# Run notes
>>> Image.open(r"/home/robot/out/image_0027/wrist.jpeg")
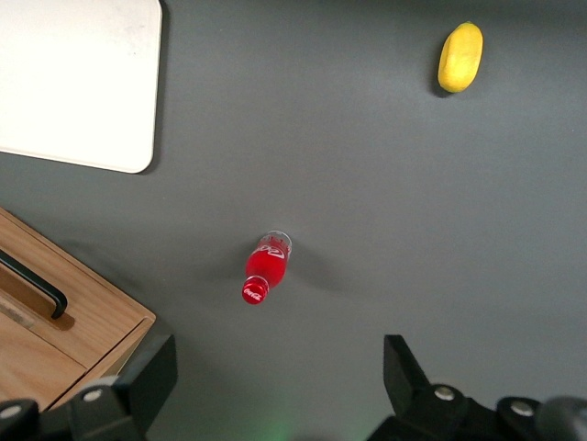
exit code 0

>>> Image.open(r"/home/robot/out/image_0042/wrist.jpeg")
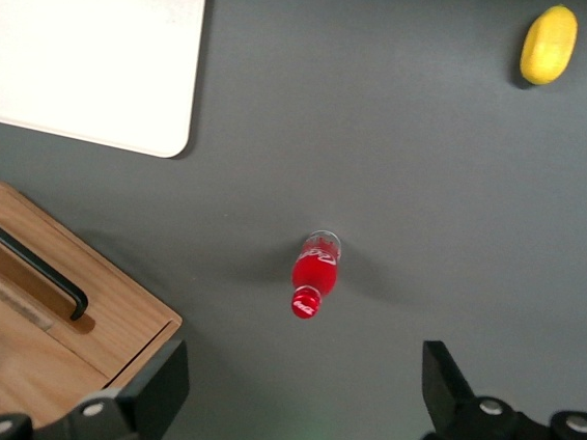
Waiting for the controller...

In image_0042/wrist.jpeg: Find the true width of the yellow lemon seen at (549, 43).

56 millimeters

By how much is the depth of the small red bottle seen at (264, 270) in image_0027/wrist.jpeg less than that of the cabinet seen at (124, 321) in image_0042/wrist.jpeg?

94 millimeters

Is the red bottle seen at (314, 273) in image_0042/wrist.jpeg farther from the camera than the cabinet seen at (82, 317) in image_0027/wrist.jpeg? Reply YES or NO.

NO

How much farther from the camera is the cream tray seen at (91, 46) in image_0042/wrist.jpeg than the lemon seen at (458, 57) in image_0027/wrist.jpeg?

71 millimeters

